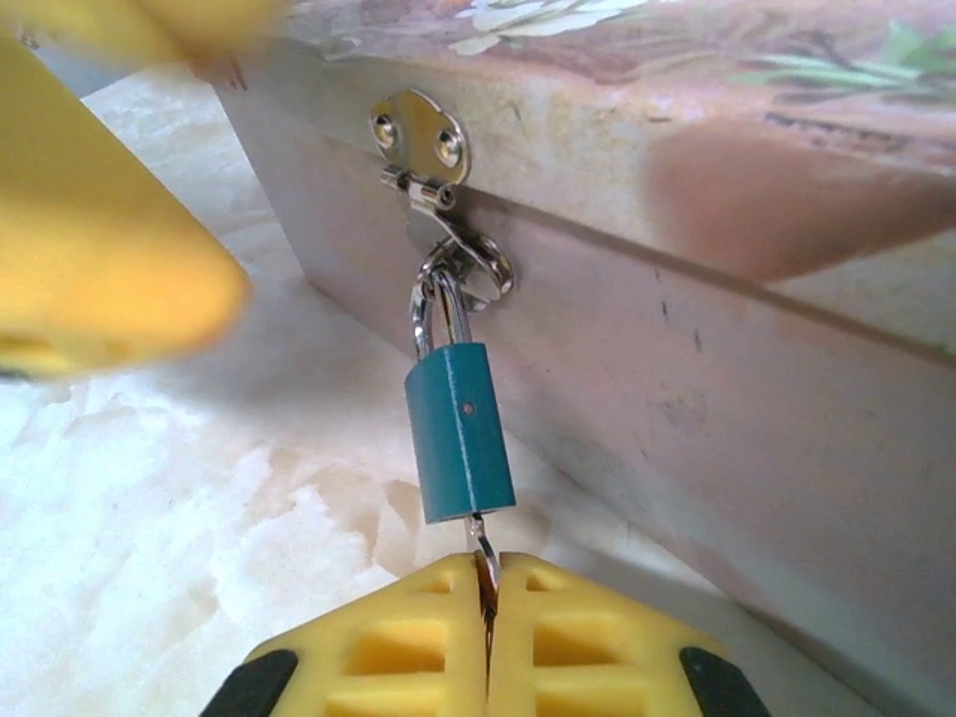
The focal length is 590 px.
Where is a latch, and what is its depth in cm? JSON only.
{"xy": [423, 142], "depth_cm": 8.0}
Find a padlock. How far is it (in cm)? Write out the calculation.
Pixel: (450, 389)
Edges: (426, 274), (471, 514)
Apparent size = √((471 - 426)² + (514 - 274)²) = 244 px
Actual size ≈ 3.9 cm
Distance = focal length · actual size / apparent size = 590 · 3.9 / 244 = 9.4 cm
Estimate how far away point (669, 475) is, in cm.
9.3
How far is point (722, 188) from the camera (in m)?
0.051
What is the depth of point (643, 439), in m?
0.093
